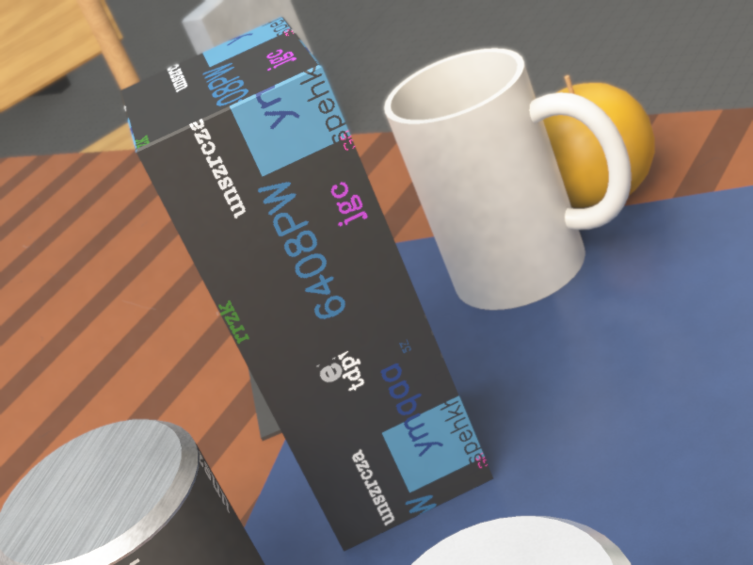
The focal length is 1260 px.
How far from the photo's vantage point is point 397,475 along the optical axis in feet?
1.638

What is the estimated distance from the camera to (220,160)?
1.388 feet

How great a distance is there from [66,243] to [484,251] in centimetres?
37.9

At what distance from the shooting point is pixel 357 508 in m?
0.501

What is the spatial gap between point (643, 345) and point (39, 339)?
384 millimetres

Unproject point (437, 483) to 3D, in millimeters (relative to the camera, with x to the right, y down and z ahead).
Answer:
(24, 81, 506)

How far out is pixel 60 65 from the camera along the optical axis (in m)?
1.630

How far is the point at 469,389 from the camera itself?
0.569 metres

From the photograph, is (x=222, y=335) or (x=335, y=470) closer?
(x=335, y=470)

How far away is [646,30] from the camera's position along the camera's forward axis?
8.142 feet

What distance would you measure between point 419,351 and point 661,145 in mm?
271

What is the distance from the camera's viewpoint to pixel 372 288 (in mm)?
459

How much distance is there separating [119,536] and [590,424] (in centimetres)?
21.6

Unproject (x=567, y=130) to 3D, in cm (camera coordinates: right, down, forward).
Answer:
(9.4, -7.5, 62.0)

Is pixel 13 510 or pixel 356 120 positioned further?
pixel 356 120

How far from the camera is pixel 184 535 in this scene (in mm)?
395

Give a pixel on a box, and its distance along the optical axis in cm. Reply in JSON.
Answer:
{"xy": [307, 277], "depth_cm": 45.1}

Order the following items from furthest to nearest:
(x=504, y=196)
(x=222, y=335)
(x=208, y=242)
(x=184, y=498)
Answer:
(x=222, y=335) → (x=504, y=196) → (x=208, y=242) → (x=184, y=498)
